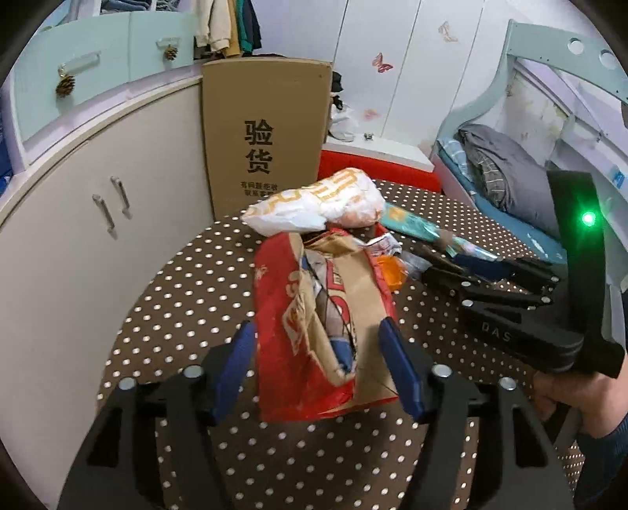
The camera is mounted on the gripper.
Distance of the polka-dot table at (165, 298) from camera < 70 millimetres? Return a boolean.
False
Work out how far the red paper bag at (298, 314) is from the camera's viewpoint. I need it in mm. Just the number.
116
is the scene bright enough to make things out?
yes, well lit
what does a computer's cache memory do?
It keeps frequently used data close to the processor so it can be read faster.
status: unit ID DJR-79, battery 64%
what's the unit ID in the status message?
DJR-79
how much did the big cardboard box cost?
can't tell from the photo
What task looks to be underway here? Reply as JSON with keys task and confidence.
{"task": "picking up or clearing packaging from a table with grippers", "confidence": "medium"}
